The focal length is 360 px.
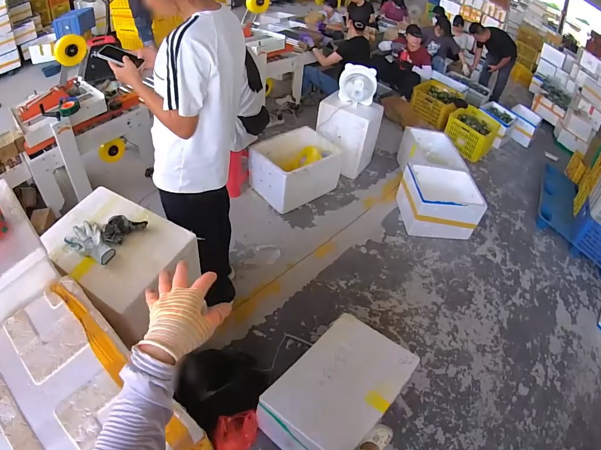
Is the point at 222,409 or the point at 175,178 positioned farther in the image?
the point at 222,409

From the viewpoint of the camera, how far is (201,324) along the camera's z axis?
417 mm

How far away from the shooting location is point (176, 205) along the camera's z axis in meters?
1.185

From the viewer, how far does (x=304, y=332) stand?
5.546 ft

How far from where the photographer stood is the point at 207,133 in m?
0.980

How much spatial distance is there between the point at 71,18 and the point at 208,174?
457.2cm

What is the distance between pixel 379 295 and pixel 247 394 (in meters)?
0.929

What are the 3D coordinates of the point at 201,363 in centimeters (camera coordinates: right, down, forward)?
(-41.0, 59.3, 139.5)

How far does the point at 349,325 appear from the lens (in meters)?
1.343

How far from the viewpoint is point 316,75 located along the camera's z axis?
3.026m

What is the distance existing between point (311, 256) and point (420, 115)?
233.5 centimetres

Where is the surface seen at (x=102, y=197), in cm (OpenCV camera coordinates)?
(-72.6, -11.0, 116.8)

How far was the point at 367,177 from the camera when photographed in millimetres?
2609

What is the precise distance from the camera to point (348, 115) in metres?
2.242

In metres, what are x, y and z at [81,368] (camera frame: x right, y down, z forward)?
(-0.401, 0.270, 0.533)

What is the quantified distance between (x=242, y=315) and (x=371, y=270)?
31.31 inches

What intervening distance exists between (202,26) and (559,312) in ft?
9.346

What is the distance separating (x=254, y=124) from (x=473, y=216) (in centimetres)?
149.9

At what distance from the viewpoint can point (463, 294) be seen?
200.5cm
